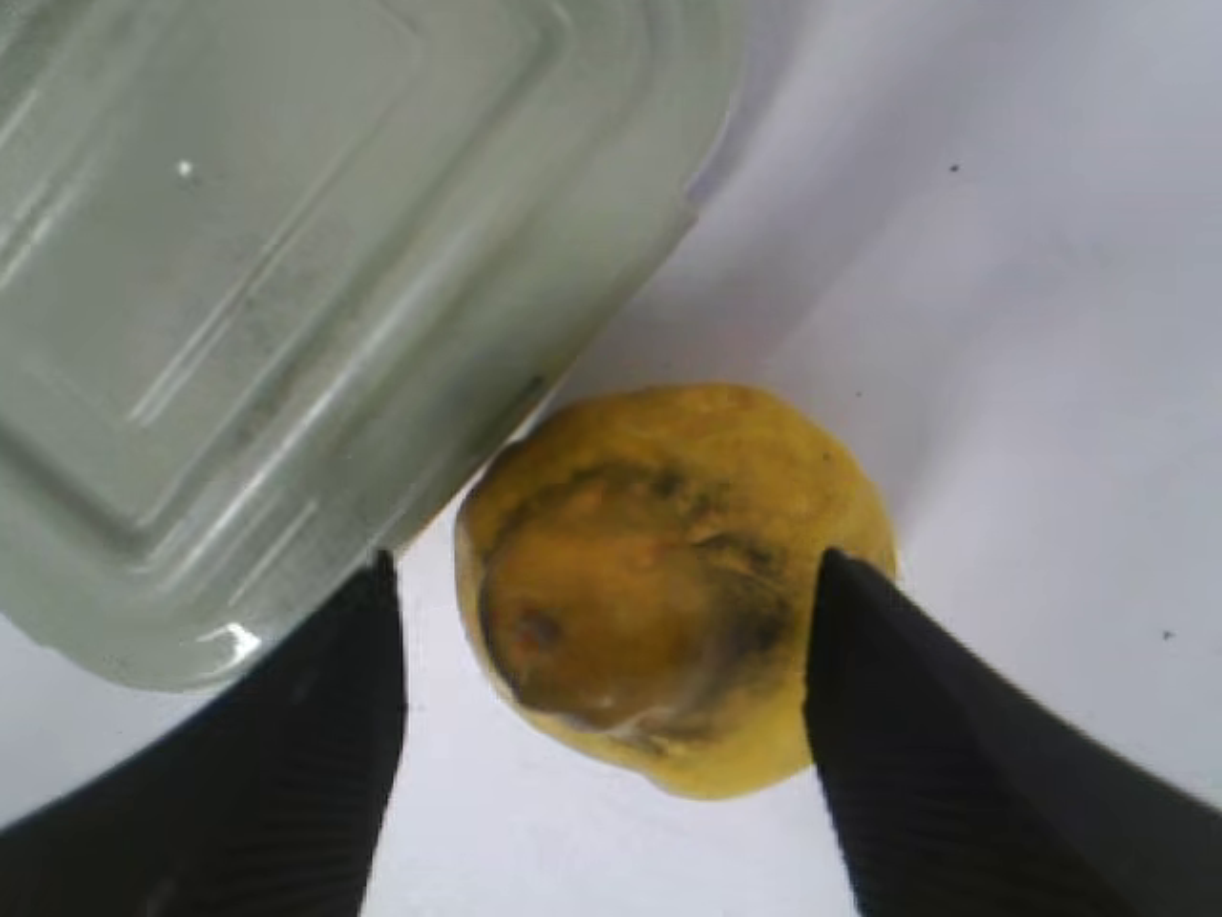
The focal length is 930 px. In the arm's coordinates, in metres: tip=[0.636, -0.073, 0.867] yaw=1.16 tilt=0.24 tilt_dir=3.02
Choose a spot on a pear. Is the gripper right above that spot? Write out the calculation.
Pear: pixel (667, 591)
Going straight down, the gripper lands at: (606, 620)
Offset right in the image ≈ 0.008 m
Offset up in the image ≈ 0.004 m
Image right, in the arm's axes = (cos(yaw), sin(yaw)) = (cos(1.16), sin(1.16)) = (0.399, 0.917)
Image up, in the arm's axes = (-sin(yaw), cos(yaw)) = (-0.917, 0.399)
Move = offset right · image right + offset up · image up = 0.008 · (0.399, 0.917) + 0.004 · (-0.917, 0.399) = (0.000, 0.009) m
Goal = tip + move = (0.636, -0.073) + (0.000, 0.009) = (0.636, -0.064) m
Length of the move = √(0.000² + 0.009²) = 0.009 m
Lined up (within 0.02 m)? 0.009 < 0.02, so yes
